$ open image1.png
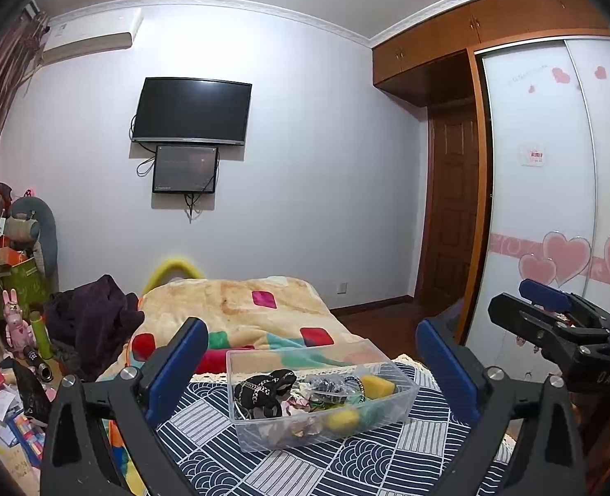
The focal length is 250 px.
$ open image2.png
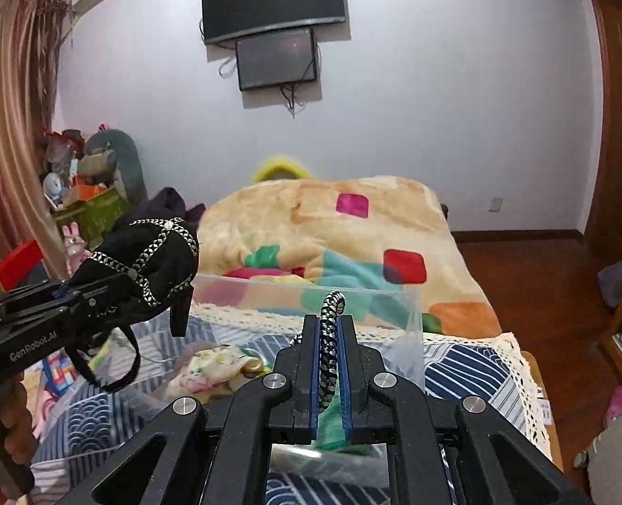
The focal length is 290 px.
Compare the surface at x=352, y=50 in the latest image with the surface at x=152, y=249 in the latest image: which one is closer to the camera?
the surface at x=152, y=249 in the latest image
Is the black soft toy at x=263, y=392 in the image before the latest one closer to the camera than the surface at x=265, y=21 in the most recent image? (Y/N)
Y
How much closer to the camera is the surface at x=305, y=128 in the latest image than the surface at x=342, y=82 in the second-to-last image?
0.33m
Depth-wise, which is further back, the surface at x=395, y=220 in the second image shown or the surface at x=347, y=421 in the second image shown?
the surface at x=395, y=220 in the second image shown
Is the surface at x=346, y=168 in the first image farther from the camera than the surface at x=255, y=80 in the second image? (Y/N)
Y
